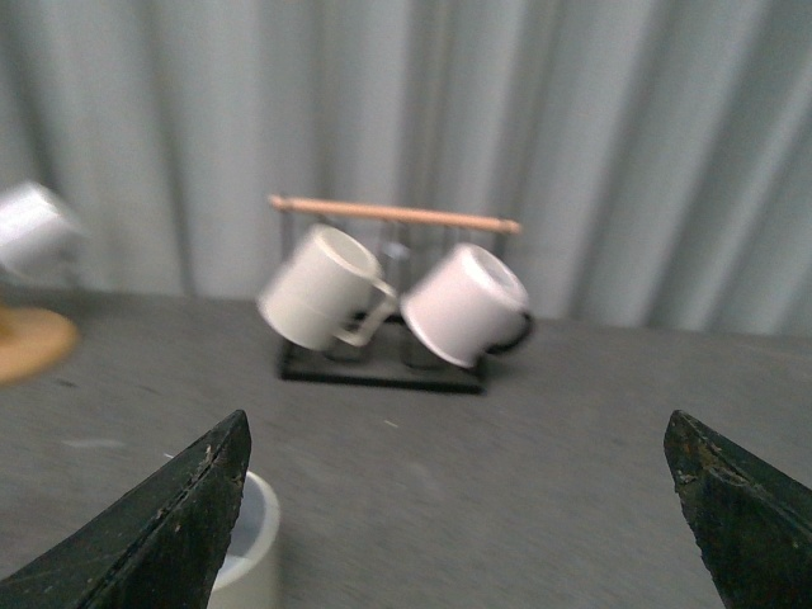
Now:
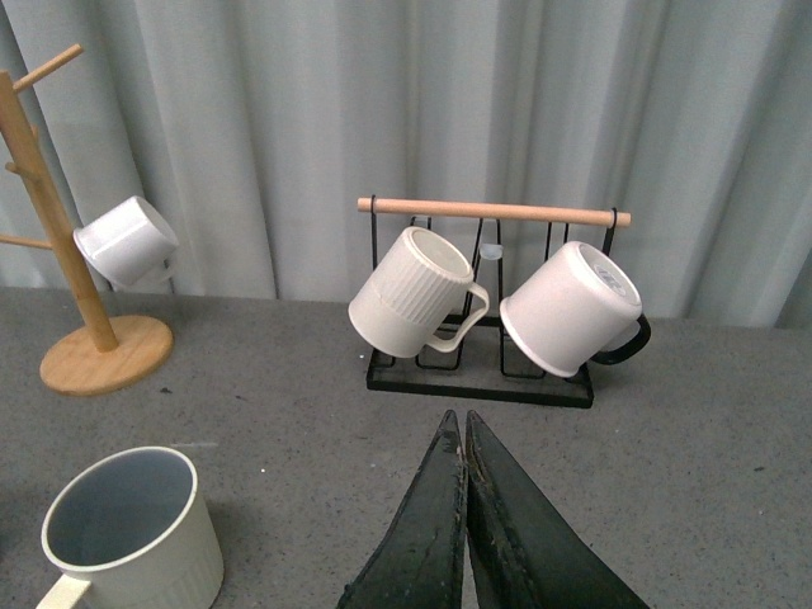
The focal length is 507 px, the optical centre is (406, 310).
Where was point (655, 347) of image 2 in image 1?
[543, 342]
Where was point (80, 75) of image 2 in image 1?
out of view
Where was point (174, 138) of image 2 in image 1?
[82, 128]
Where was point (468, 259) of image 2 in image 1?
[376, 257]
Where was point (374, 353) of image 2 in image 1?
[287, 345]
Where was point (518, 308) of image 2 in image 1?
[418, 304]
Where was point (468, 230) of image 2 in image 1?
[376, 230]
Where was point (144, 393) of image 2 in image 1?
[43, 386]
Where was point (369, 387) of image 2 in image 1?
[280, 378]
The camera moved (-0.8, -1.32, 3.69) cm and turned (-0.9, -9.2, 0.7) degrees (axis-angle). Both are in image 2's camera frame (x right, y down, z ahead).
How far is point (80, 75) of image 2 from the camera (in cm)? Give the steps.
Match in image 1: out of view, so can't triangulate
Depth ≈ 50.6 cm
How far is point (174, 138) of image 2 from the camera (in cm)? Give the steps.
Match in image 1: (82, 128)
Lens distortion: small
Without the rotation = (82, 128) rotated by (0.9, 9.2, -0.7) degrees = (183, 138)
Parallax in x = 183 − 174 = 9 px, too small to triangulate
Depth ≈ 53.1 cm
